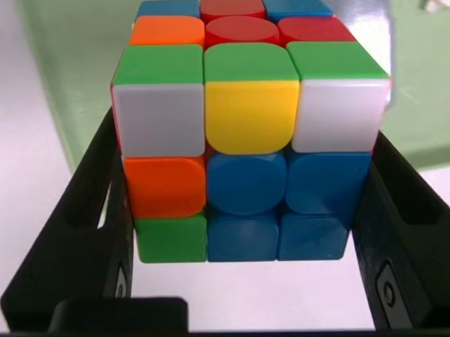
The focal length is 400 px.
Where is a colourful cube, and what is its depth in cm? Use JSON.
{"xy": [157, 82], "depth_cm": 8.6}
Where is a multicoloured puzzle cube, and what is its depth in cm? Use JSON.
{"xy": [250, 85], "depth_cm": 8.5}
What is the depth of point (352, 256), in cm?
26.4
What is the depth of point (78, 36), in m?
0.210
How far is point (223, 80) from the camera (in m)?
0.086
